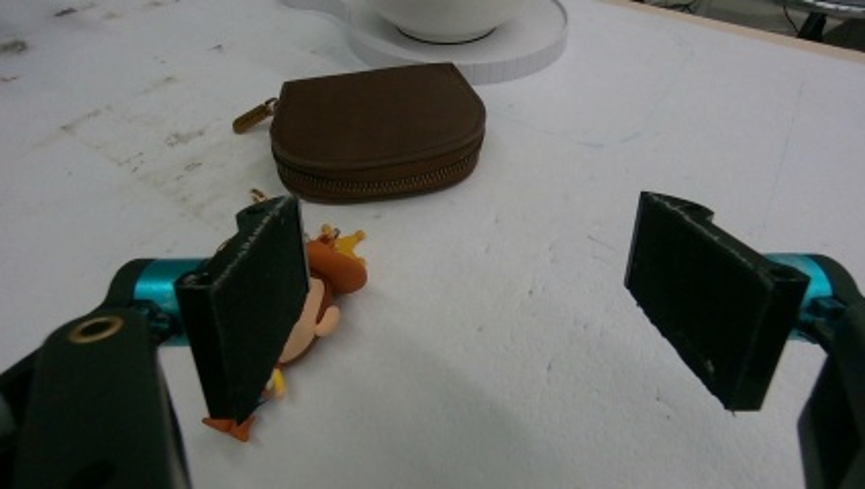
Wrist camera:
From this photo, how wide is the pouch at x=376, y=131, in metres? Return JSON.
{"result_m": 0.101}
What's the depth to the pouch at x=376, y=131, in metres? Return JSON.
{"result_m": 0.208}
